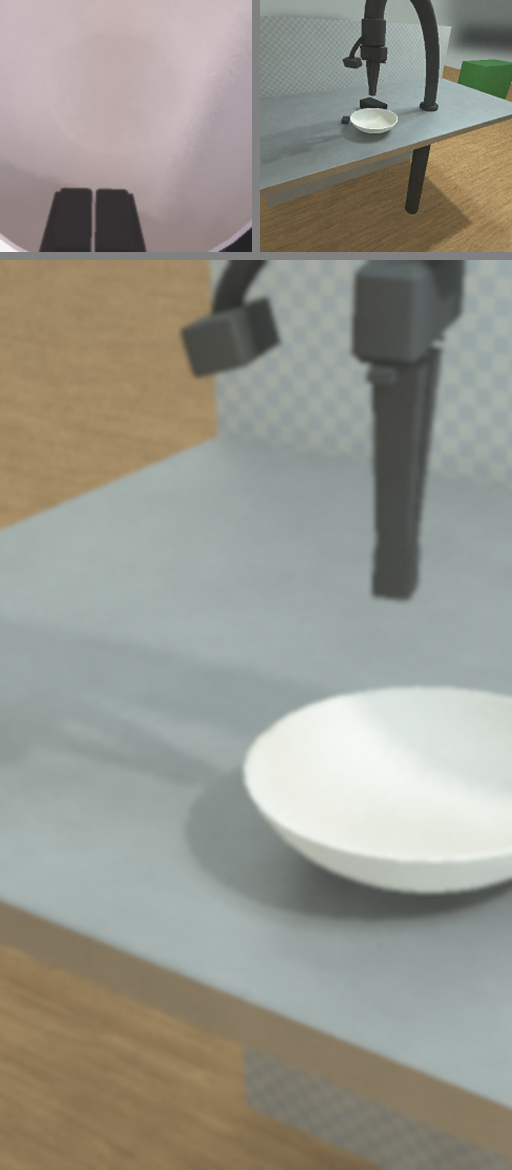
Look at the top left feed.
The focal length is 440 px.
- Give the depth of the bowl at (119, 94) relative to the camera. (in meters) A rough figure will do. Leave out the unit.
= 0.25
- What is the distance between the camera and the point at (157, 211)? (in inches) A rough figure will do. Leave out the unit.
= 10
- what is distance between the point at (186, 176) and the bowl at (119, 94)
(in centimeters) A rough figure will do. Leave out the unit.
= 6
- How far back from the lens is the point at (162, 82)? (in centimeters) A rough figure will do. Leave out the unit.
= 25
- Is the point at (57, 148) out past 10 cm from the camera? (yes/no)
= yes
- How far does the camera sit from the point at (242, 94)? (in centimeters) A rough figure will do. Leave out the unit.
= 23
